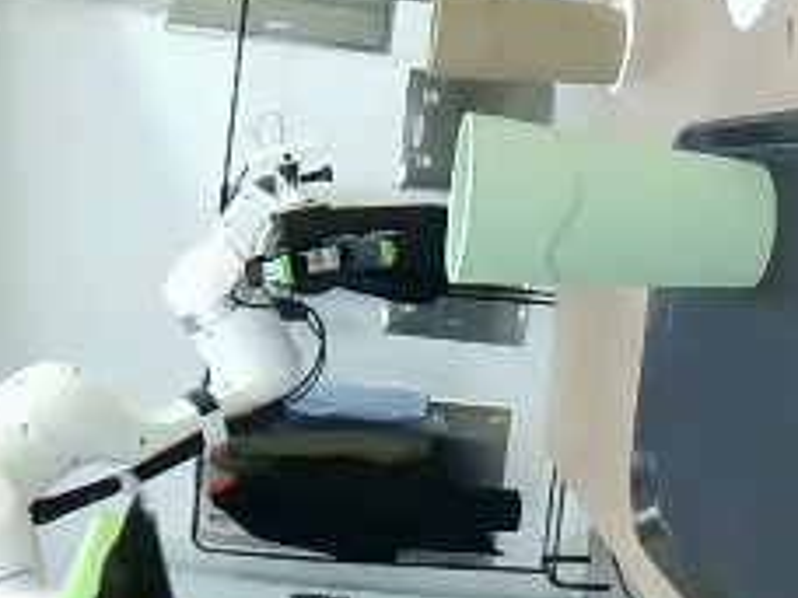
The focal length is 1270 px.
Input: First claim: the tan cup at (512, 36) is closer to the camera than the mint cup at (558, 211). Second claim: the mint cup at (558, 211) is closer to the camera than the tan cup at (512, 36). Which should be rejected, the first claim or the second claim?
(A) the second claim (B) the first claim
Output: B
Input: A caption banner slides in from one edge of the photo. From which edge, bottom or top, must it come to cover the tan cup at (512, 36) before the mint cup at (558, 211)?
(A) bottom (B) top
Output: B
